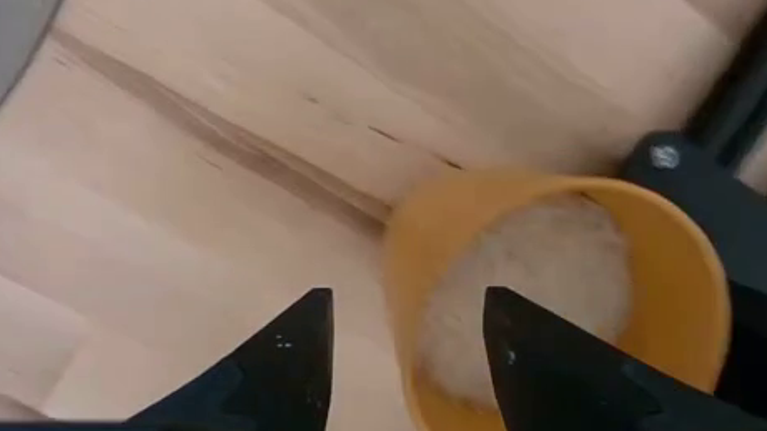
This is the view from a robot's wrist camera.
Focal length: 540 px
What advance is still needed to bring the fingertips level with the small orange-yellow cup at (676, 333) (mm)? 47 millimetres.
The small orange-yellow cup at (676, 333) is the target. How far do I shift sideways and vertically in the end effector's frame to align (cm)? Right by 8.7 centimetres; down by 3.7 centimetres.
